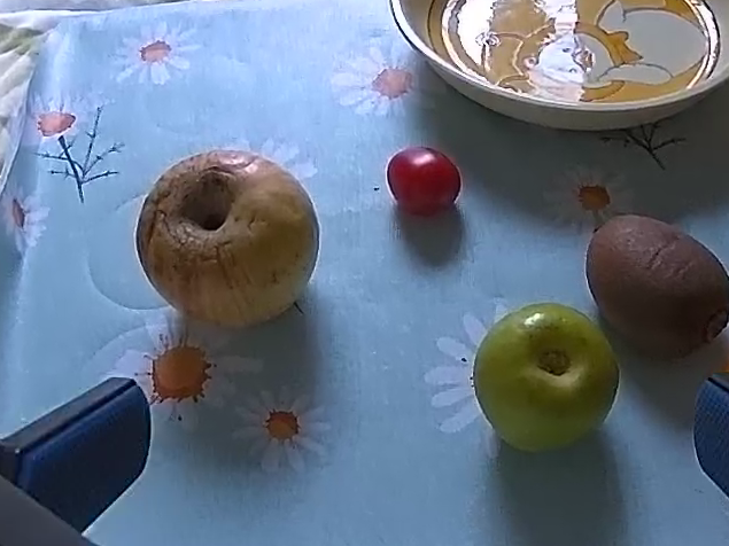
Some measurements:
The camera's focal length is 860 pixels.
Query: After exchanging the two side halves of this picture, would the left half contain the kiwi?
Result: yes
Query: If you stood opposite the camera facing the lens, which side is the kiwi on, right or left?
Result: left
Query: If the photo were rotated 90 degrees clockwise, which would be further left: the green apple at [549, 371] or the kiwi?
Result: the green apple
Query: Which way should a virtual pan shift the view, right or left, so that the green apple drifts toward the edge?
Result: left
